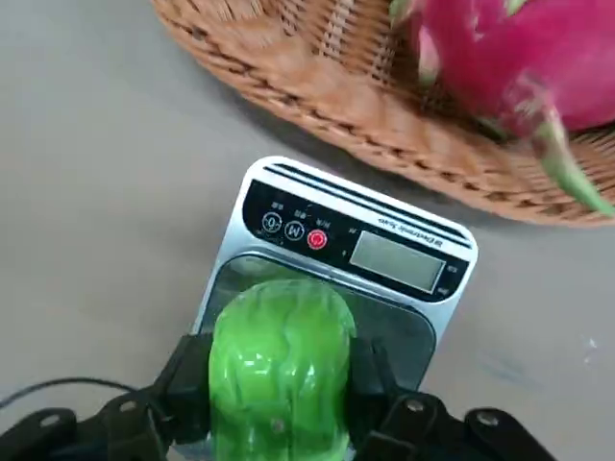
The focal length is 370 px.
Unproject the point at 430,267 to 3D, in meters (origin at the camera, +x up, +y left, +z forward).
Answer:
(-0.020, -0.072, 0.223)

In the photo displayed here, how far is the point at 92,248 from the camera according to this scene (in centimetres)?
24.6

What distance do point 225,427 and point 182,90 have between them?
19.5 cm

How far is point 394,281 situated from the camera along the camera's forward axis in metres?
0.225

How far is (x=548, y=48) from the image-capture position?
123mm

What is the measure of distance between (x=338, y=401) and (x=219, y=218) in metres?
0.156

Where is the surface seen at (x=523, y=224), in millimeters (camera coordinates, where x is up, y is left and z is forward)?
(7, -137, 238)

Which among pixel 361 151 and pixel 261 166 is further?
pixel 261 166

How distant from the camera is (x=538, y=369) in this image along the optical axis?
25.4 centimetres

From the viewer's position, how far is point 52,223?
243 millimetres

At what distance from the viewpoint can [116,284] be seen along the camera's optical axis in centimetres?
25.0

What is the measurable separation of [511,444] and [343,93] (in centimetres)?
16.0

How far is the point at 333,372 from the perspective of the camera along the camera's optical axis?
11.5cm

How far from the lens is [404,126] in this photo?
186 millimetres

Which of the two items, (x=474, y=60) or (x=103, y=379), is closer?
(x=474, y=60)

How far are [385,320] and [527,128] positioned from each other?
0.127m

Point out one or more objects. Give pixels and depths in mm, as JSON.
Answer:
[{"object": "green apple", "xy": [280, 370], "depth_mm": 110}, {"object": "wicker basket", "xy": [317, 86], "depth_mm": 178}, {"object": "white electronic scale", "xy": [384, 327], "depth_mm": 224}]
